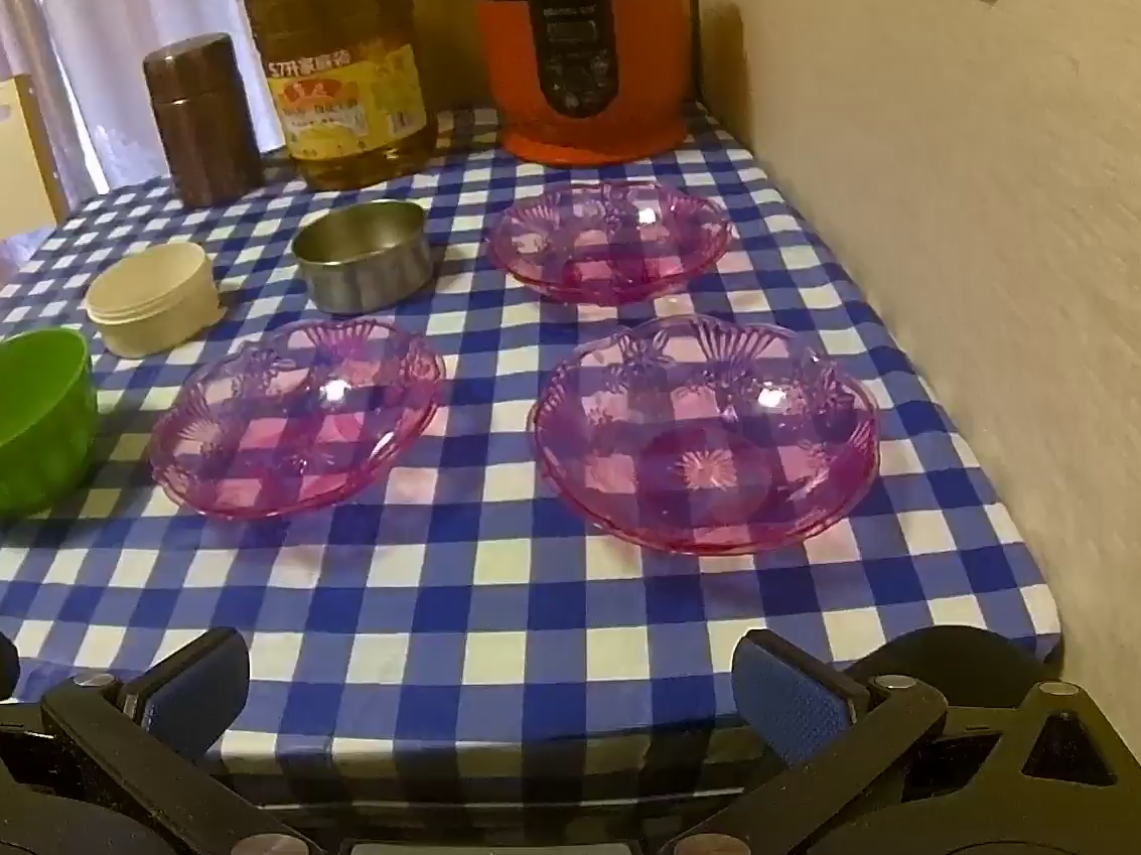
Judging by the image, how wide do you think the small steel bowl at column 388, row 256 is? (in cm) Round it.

Somewhere near 10 cm.

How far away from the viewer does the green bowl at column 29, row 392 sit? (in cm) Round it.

That's 50 cm.

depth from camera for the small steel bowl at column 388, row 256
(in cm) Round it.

About 55 cm.

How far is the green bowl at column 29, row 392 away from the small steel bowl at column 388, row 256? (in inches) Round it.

About 12 in apart.

